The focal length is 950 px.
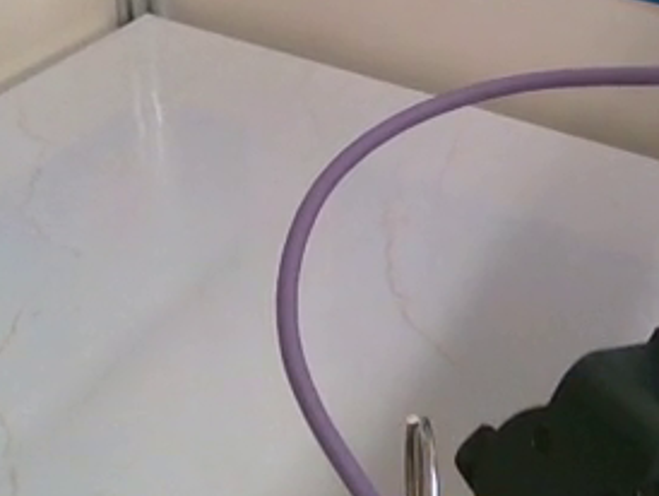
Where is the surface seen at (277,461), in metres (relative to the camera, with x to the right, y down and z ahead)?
(-0.028, 0.118, 0.540)

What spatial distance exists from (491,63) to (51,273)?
0.434 metres

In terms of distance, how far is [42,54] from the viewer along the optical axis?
37.34 inches

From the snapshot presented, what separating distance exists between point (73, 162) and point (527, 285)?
37.3 centimetres

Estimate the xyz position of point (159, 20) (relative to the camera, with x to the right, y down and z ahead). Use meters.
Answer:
(-0.174, -0.235, 0.987)

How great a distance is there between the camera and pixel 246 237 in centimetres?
70.0

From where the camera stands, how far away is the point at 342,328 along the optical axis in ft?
2.054

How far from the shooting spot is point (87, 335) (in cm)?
61.7

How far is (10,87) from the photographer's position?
2.855 ft

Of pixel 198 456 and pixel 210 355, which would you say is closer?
pixel 198 456

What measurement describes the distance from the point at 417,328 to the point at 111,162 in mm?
301

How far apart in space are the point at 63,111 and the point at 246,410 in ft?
1.264

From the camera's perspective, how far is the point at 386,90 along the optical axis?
2.893ft

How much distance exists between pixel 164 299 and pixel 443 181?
249 mm

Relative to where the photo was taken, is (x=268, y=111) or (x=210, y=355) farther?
(x=268, y=111)

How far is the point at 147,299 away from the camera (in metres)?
0.645

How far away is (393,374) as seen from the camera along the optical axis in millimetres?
592

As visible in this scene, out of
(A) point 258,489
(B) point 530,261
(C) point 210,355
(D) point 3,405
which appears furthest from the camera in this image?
(B) point 530,261

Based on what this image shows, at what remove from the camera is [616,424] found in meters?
0.239

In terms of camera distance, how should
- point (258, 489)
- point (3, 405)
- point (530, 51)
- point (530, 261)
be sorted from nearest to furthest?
1. point (258, 489)
2. point (3, 405)
3. point (530, 261)
4. point (530, 51)

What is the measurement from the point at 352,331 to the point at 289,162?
20.5 centimetres

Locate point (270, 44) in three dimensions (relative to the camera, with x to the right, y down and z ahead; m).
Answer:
(-0.060, -0.211, 0.982)

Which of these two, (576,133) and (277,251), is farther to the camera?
(576,133)
